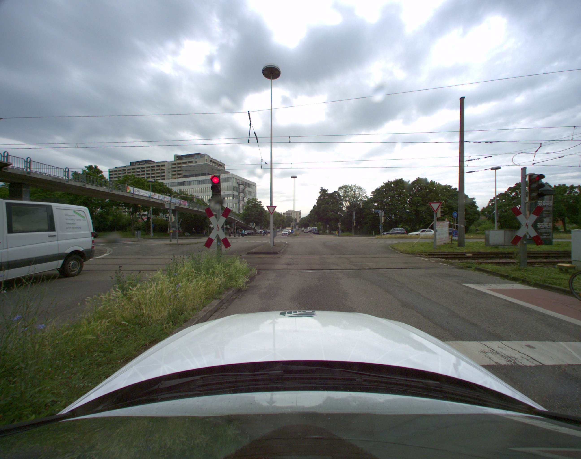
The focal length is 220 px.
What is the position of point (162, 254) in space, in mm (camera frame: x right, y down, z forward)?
(-8479, 1634, 13964)

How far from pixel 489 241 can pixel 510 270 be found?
11153mm

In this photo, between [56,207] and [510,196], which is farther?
[510,196]

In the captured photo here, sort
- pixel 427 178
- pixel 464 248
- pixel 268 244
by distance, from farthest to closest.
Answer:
pixel 427 178 > pixel 268 244 > pixel 464 248

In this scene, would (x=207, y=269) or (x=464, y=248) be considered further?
(x=464, y=248)

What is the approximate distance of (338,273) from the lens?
7.42m

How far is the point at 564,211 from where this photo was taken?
50.9m

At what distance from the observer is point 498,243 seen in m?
15.5

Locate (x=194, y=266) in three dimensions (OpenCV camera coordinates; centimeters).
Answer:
(-245, 92, 530)

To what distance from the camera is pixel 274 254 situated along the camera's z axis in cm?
1356

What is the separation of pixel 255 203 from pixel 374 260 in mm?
44775

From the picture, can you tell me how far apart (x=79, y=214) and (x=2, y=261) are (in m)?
6.66

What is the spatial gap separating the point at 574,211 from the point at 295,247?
7728 centimetres

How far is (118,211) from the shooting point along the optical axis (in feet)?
195

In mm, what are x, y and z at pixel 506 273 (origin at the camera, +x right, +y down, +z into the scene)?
(6528, 1372, 6692)

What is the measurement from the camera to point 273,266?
9.07 m

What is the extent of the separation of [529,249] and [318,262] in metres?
15.5

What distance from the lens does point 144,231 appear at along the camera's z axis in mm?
65227

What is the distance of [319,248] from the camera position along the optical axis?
1615cm

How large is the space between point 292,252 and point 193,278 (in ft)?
31.5

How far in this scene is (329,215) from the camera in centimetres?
6345

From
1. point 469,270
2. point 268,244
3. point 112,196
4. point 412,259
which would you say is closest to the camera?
point 469,270

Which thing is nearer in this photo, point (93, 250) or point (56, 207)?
point (56, 207)
